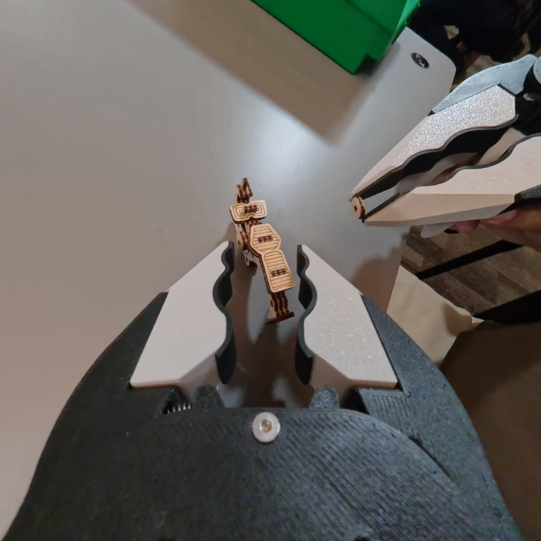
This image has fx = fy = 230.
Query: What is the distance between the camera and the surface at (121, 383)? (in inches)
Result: 2.5 in
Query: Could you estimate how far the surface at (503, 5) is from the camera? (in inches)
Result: 45.4 in
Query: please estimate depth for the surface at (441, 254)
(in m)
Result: 1.300 m
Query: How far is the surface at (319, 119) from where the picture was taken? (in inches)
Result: 9.7 in
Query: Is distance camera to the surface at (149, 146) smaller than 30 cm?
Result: yes
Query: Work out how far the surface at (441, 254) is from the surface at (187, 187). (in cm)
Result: 152.1 cm
